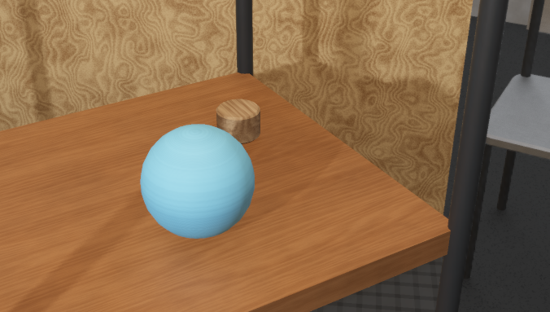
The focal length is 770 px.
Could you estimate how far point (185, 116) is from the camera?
0.59 meters

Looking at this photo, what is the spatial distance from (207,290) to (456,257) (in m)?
0.16

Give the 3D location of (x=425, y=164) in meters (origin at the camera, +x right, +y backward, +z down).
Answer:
(0.169, -0.868, 0.009)

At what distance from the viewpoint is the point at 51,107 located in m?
0.88

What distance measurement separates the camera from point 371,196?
0.50 meters

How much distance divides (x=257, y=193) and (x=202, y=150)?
8.7cm

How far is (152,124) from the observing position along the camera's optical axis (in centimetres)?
57.9

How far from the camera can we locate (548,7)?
2.10 meters

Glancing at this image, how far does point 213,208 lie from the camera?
422 millimetres

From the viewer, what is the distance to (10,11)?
32.50 inches

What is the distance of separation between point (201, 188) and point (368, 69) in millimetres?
438

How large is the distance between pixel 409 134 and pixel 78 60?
0.38m

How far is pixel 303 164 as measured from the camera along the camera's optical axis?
0.53 m

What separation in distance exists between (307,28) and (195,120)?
0.26m

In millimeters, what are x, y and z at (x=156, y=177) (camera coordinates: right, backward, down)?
(-65, -423, 12)

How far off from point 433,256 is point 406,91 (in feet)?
1.26

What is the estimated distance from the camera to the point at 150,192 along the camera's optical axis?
0.43 metres

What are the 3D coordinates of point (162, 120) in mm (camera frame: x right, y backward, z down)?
(-86, -584, -27)
